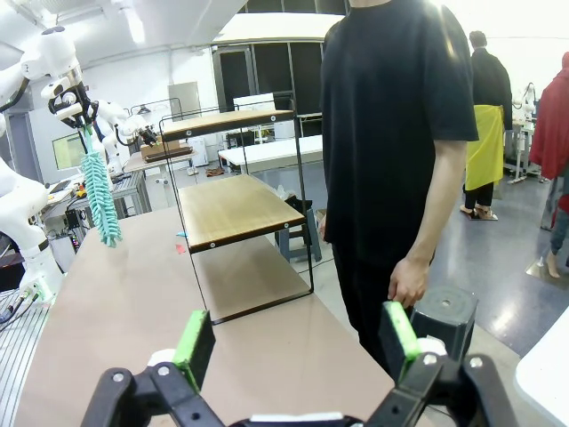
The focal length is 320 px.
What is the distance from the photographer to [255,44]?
6242 millimetres

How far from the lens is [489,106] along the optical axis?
2010 millimetres

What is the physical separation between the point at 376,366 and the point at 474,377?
0.385m

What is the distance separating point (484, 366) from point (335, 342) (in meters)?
0.421

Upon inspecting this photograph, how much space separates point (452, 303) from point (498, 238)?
1477 mm

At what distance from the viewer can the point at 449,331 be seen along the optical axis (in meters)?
1.022

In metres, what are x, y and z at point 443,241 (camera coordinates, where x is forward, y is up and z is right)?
(2.263, -0.142, 1.231)

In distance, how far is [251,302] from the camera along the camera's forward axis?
1.993 ft

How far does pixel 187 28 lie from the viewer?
4370mm

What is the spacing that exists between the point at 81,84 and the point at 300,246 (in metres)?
1.992

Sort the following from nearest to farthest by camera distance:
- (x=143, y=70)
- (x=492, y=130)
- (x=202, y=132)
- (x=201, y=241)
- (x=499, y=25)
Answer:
(x=202, y=132), (x=201, y=241), (x=492, y=130), (x=499, y=25), (x=143, y=70)

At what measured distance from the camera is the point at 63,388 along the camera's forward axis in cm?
39.9

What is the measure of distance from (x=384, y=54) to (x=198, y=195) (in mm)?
525

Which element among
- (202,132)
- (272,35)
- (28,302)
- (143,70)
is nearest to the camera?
(202,132)

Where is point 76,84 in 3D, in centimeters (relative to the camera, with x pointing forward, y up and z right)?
(67.1, 37.0, -55.8)

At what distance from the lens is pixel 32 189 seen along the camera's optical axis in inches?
33.53

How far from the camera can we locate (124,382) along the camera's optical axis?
85 millimetres

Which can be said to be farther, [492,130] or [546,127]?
[492,130]

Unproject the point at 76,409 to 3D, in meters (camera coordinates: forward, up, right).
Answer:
(0.362, -0.291, -0.324)

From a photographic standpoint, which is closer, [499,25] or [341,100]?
[341,100]

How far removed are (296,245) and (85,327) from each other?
6.546 ft

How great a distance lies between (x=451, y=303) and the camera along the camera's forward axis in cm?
111.5
